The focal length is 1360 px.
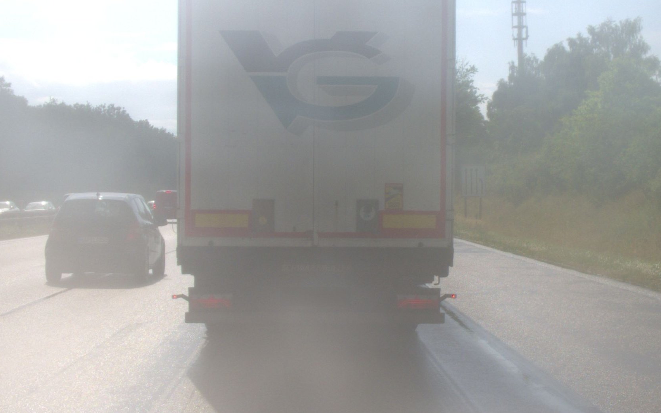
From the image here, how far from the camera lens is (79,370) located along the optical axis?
459 inches

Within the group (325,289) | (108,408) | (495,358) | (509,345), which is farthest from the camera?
(325,289)

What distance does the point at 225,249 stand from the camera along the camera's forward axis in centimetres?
1234

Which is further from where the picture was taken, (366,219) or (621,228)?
(621,228)

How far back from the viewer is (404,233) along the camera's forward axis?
481 inches

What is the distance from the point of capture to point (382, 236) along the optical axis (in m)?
12.3

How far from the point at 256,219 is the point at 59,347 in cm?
249

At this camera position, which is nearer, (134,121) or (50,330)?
(134,121)

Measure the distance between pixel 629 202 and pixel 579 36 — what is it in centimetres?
4882

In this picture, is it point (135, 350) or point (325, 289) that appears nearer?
point (135, 350)

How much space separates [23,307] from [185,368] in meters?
6.53

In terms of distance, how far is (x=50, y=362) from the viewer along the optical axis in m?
12.0

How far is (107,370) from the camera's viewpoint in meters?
11.9

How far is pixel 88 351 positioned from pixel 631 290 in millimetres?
11857

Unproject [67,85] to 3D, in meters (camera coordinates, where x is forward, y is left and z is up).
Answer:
(12.06, 2.34, 1.07)

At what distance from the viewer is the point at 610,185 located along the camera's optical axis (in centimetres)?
6838

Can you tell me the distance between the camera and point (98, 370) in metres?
11.9

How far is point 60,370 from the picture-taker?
11.6 meters

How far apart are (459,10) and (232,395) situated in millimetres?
4140

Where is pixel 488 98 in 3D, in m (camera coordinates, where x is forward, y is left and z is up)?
(12.14, -1.41, 0.95)

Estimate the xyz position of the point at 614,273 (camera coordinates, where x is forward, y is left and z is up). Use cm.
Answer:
(2718, -567, -133)

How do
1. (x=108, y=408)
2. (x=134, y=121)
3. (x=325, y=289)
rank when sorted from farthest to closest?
1. (x=325, y=289)
2. (x=134, y=121)
3. (x=108, y=408)

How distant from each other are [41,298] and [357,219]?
335 inches
